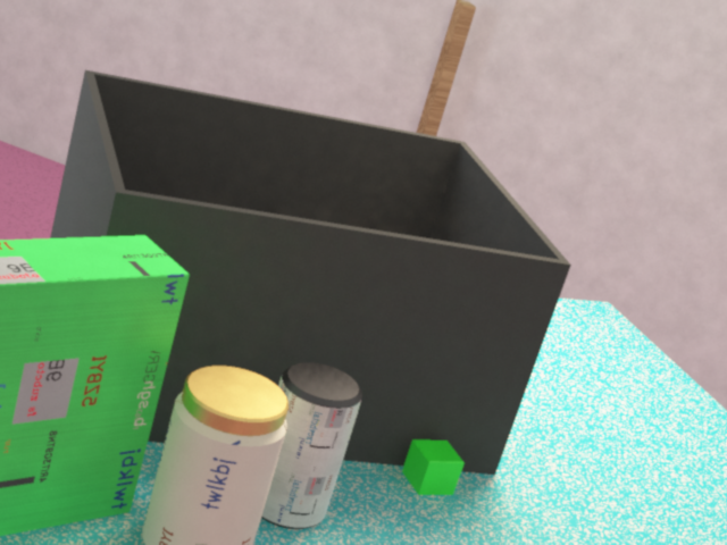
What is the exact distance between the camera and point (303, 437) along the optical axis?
1.103 m

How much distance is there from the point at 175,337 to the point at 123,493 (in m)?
0.143

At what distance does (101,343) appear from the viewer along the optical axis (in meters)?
1.003

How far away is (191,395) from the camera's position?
1.010 meters

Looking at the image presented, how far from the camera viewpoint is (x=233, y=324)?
1173 mm

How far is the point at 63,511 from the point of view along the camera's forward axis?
3.465 ft

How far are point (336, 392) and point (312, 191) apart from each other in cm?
39.7

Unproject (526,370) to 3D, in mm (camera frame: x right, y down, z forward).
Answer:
(147, 88, 1269)

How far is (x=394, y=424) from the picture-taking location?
1.258 meters

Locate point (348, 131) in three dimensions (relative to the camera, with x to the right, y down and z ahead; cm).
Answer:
(-1.6, -14.4, 144.2)

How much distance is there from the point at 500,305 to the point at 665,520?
27.7cm

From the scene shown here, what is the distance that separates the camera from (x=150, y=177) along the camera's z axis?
1411 mm

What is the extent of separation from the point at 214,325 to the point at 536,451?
38.3cm

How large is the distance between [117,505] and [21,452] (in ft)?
0.368

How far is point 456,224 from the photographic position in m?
1.461

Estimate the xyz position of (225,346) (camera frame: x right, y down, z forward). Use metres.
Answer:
(-0.115, 0.062, 1.180)

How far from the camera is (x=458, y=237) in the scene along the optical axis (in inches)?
57.11

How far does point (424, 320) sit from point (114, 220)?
28.3 cm
